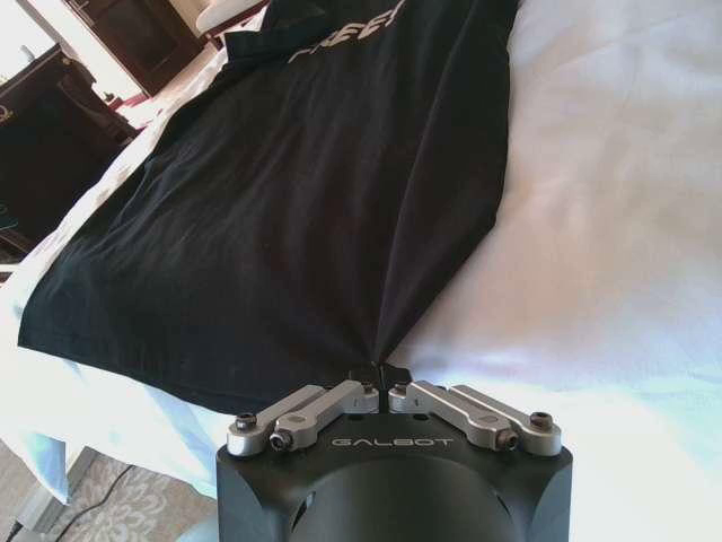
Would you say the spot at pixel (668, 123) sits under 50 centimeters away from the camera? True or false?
True
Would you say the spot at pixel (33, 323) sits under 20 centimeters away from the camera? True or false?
False
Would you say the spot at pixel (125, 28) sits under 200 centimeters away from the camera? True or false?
False
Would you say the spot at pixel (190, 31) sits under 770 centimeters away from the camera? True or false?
True
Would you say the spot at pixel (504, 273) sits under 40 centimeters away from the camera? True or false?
True
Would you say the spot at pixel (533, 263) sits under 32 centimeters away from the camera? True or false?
True
